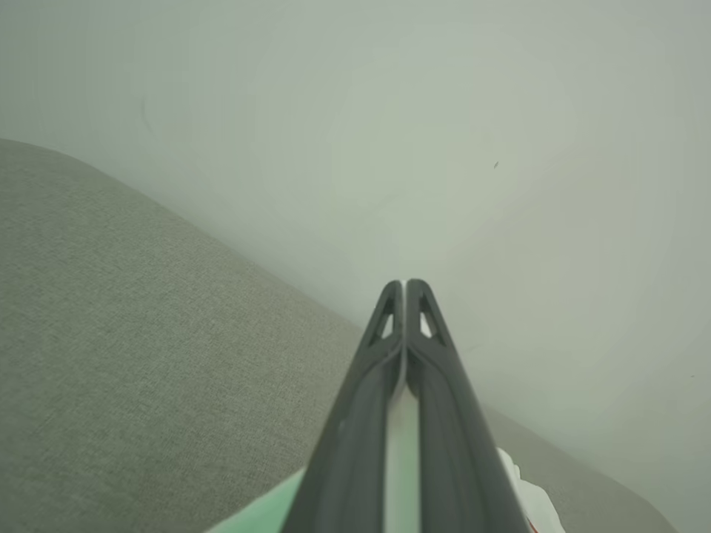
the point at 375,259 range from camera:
54 cm
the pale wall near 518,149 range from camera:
48 cm
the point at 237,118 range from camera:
49 cm
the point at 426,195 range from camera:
51 cm
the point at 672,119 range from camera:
44 cm
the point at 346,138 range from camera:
49 cm
